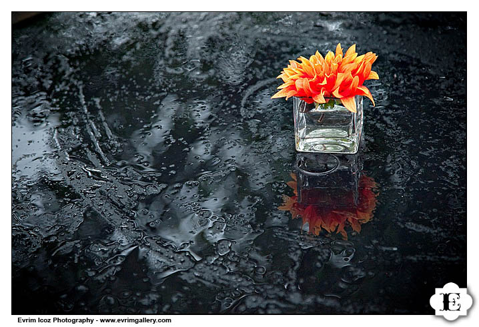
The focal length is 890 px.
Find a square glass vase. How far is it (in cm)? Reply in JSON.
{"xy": [327, 126], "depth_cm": 132.4}
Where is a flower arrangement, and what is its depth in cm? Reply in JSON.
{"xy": [329, 78], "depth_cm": 125.6}
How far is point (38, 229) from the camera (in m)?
1.240
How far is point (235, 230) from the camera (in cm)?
122.1
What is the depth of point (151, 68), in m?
1.545
